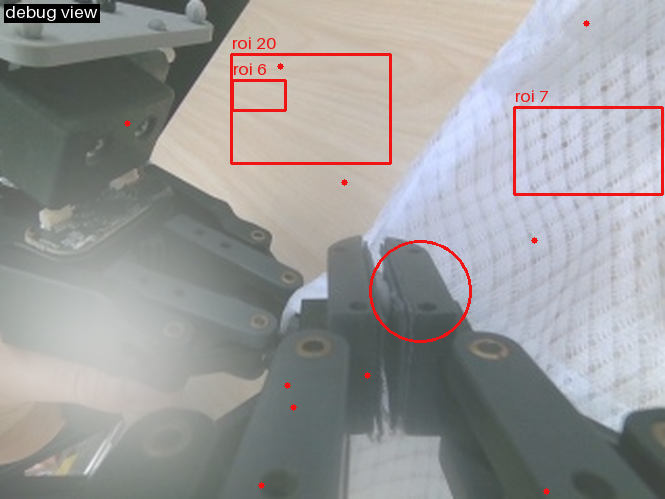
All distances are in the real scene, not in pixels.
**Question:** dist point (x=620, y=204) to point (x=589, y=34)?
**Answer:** approximately 5.6 centimeters

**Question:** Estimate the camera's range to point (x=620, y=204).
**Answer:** approximately 14.4 centimeters

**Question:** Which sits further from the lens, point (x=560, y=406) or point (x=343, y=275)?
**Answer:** point (x=343, y=275)

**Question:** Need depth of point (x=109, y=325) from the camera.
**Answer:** approximately 10.9 centimeters

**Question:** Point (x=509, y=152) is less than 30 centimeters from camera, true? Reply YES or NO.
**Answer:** YES

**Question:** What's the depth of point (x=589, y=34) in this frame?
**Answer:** approximately 14.4 centimeters

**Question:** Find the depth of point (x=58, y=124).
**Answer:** approximately 11.1 centimeters

